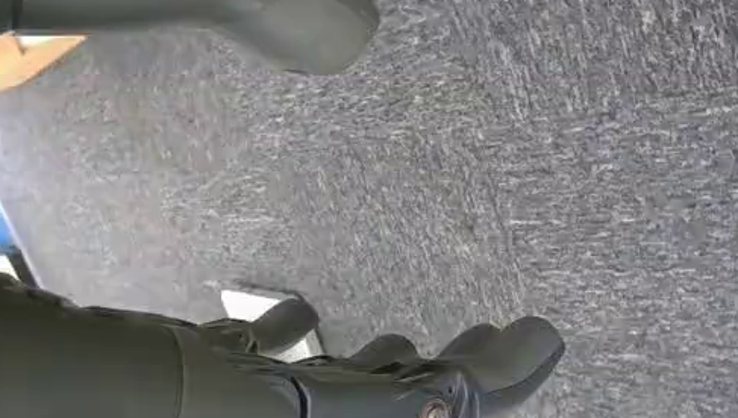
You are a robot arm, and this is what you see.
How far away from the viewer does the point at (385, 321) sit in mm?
1115
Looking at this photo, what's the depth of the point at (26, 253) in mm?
2669
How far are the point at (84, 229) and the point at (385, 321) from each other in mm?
1296
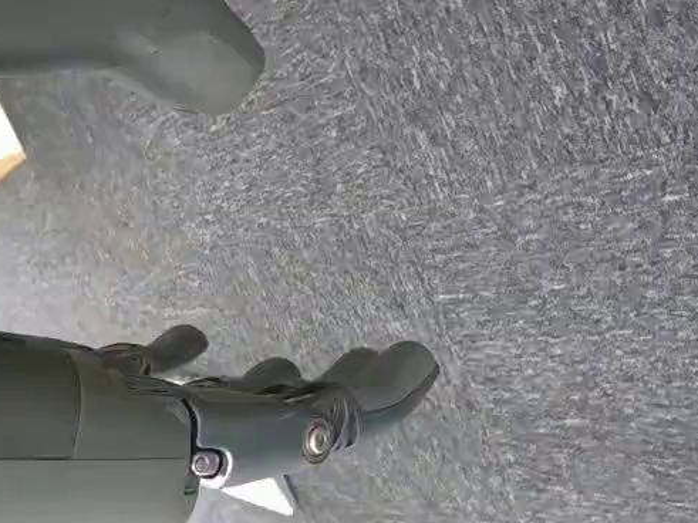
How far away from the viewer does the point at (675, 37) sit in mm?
548
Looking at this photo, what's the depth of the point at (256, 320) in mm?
1101
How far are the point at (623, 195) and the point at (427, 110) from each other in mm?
221
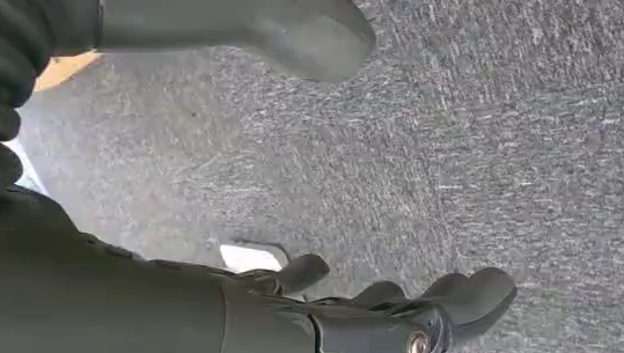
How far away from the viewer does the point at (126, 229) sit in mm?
2104
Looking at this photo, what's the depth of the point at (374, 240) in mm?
1013
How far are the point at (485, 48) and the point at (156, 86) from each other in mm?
963
